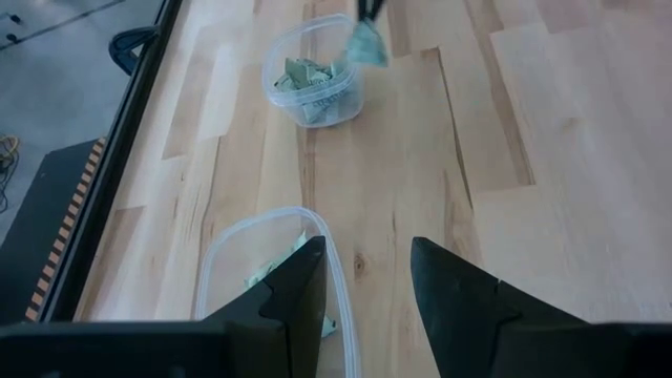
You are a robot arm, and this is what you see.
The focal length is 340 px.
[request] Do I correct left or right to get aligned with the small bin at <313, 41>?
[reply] I'm going with left.
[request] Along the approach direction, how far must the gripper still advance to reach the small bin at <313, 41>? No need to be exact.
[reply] I'd say 32 cm.
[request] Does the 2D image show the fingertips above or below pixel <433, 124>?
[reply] The fingertips appear below pixel <433, 124> in the 2D image.
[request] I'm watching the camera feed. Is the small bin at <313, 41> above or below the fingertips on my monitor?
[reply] The small bin at <313, 41> appears above the fingertips in the shot.
